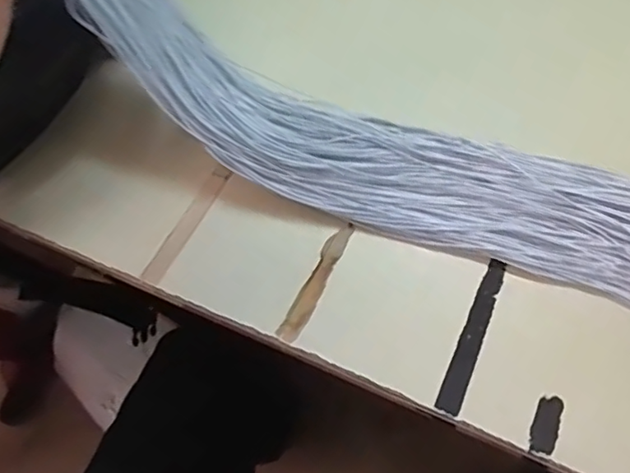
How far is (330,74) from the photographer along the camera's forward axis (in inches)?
22.04

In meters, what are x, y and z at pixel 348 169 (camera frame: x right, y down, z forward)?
(0.025, -0.049, 0.400)

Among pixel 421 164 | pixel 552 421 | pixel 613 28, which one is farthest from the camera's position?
pixel 613 28

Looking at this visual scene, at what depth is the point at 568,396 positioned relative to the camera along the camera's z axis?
40.9cm

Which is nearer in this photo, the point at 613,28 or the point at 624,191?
the point at 624,191

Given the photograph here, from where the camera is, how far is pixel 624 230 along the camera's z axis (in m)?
0.34

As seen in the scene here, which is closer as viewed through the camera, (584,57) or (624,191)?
(624,191)

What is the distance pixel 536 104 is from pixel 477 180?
376 millimetres

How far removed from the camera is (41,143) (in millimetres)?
454

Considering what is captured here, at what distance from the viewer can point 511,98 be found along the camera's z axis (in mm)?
680

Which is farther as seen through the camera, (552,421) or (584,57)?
(584,57)

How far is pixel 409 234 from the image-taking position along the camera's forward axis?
378 mm

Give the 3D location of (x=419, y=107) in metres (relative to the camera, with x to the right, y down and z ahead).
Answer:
(0.123, -0.151, 0.639)

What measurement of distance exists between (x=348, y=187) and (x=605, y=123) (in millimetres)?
473

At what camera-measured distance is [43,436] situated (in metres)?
1.19

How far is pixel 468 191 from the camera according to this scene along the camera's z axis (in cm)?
37.8

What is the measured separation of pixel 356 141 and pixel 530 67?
38.9 cm

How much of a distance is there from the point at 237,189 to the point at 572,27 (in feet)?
1.63

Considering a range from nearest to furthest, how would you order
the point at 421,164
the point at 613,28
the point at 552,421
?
the point at 552,421, the point at 421,164, the point at 613,28

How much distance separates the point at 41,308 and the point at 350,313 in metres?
1.13

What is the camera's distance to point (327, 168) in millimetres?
401

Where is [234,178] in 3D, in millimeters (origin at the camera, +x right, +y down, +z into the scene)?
(-57, -46, 438)

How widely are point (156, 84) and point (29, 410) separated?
0.98 metres
